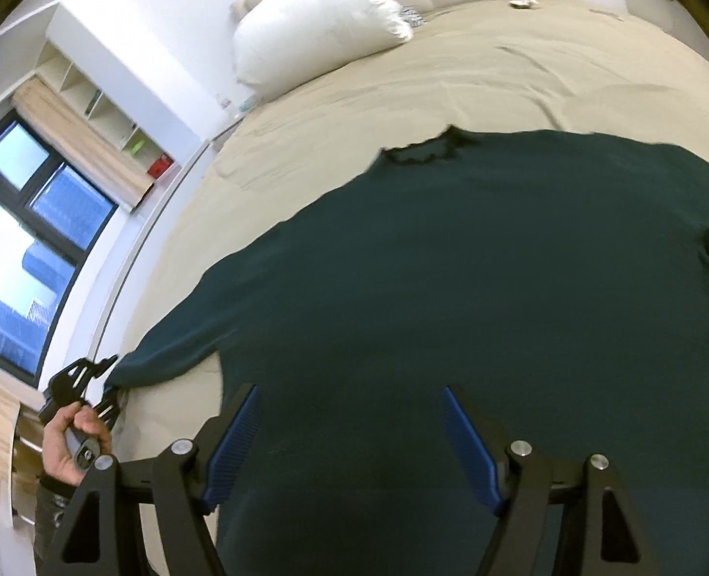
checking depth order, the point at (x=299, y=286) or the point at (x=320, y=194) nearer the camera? the point at (x=299, y=286)
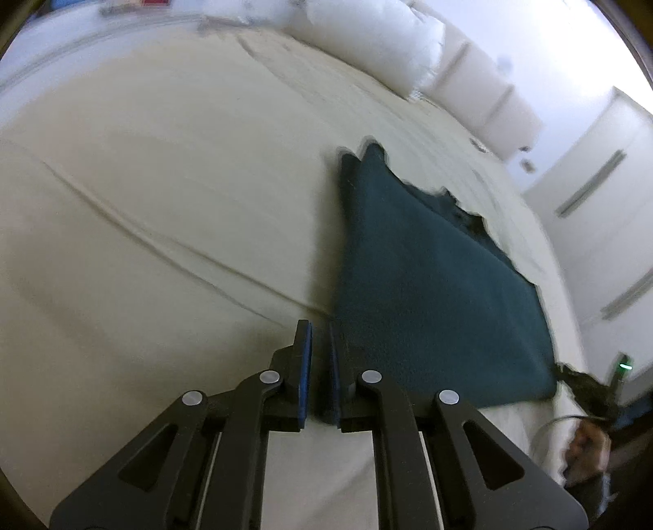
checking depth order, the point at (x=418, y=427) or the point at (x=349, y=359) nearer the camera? the point at (x=418, y=427)
